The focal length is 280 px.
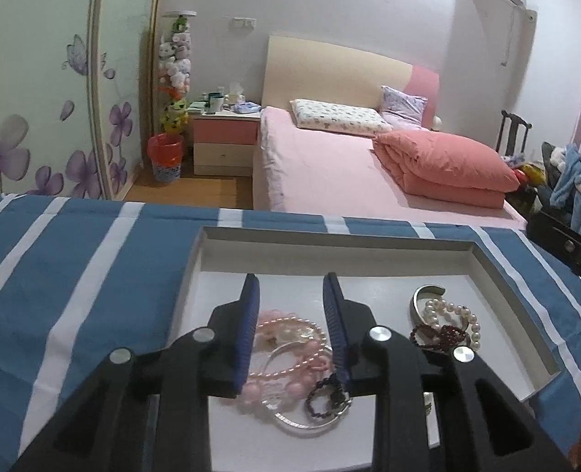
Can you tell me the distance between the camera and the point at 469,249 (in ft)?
0.993

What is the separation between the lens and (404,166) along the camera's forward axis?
1175 mm

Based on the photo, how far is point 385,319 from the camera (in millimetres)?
235

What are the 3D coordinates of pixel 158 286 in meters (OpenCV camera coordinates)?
(-0.118, 0.047, 0.230)

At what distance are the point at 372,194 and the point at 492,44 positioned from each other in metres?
2.389

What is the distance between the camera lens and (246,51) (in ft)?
5.543

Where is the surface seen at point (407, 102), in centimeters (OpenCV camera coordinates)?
(91.9, -102.4, 187.0)

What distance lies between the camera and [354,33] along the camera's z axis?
1668 millimetres

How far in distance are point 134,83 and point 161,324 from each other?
1.868 meters

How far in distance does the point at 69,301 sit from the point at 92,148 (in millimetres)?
1339

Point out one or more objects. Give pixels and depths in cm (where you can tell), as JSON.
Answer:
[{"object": "thin silver bangle", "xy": [293, 418]}, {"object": "shallow white tray", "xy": [338, 240], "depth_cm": 27.6}, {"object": "black bead bracelet", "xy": [325, 395]}, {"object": "striped cloth", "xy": [65, 281], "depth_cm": 20.4}, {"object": "pink bed", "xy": [338, 163], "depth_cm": 129.9}]

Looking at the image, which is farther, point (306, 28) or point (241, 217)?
point (306, 28)

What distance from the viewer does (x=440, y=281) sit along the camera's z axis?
28.2 cm

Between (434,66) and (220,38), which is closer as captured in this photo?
(220,38)

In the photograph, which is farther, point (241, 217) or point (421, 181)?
point (421, 181)

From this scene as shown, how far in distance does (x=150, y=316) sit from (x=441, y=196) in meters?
1.246

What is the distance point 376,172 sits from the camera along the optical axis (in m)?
1.278

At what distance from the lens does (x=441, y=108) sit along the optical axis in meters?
2.084
